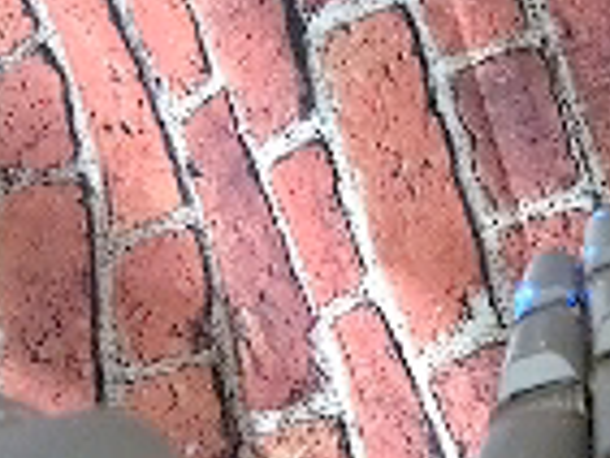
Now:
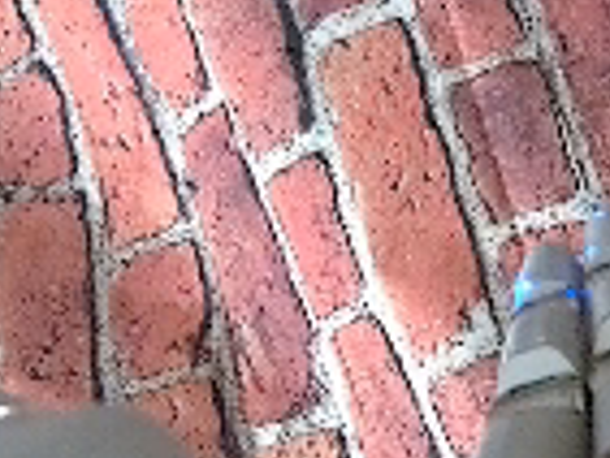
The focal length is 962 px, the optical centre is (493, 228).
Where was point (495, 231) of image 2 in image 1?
[496, 218]
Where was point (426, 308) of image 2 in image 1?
[426, 295]
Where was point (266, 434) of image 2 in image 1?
[266, 420]
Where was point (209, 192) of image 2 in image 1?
[211, 177]
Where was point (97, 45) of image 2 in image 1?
[99, 28]
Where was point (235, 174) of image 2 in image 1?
[237, 160]
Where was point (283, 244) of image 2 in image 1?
[284, 229]
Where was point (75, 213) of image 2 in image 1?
[77, 198]
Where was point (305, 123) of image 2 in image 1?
[306, 109]
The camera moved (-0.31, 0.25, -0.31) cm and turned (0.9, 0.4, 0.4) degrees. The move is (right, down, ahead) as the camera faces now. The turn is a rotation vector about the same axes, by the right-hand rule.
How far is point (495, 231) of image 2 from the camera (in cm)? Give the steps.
In image 1: (496, 218)
Lens distortion: small
Corrected for the turn = (496, 218) rotated by (-0.9, -0.4, -0.4) degrees = (489, 233)
Shift in x = 489 - 495 = -6 px, too small to triangulate
Depth by eye ~ 54.9 cm
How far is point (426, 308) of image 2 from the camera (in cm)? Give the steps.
In image 1: (426, 295)
Lens distortion: small
Corrected for the turn = (426, 295) rotated by (-0.9, -0.4, -0.4) degrees = (420, 311)
Shift in x = 420 - 426 = -6 px, too small to triangulate
Depth by eye ~ 53.9 cm
